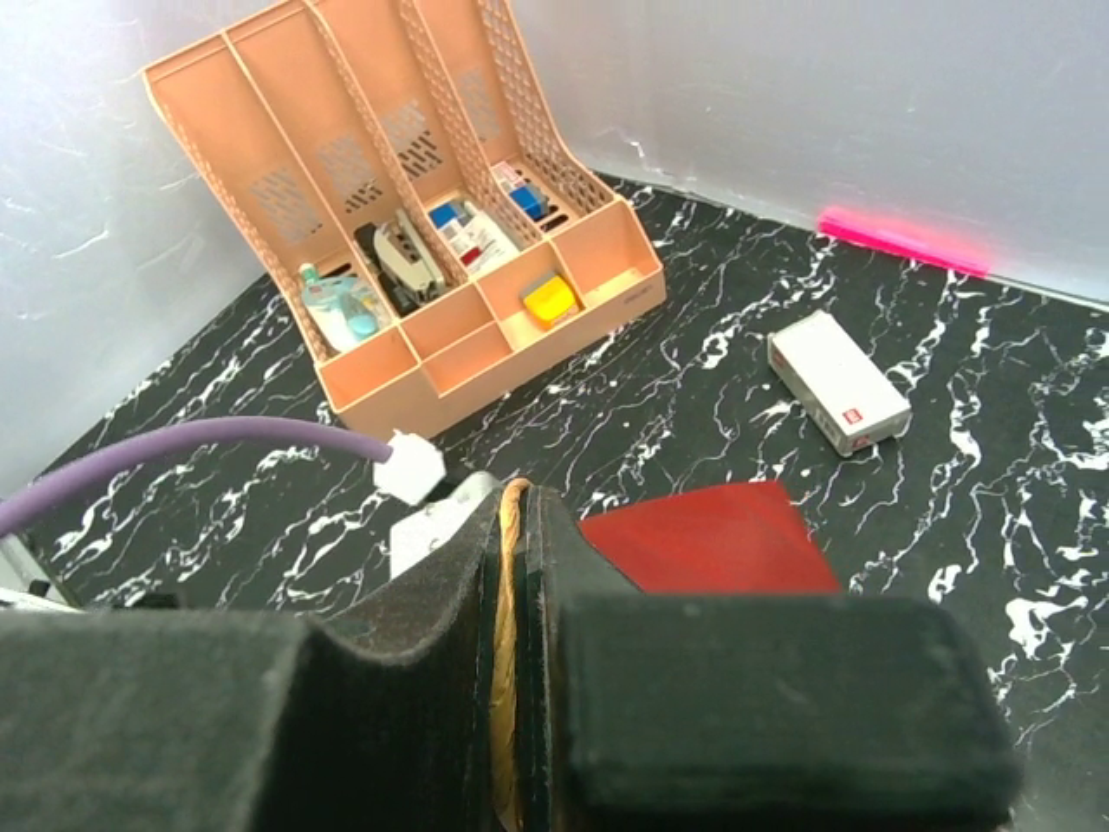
(1) How much length does the small white box have?
Solution: 0.120 metres
(2) width of the small white box?
Solution: 0.061 metres
(3) From where this photo was taken, how far away is the small white box?
Solution: 0.521 metres
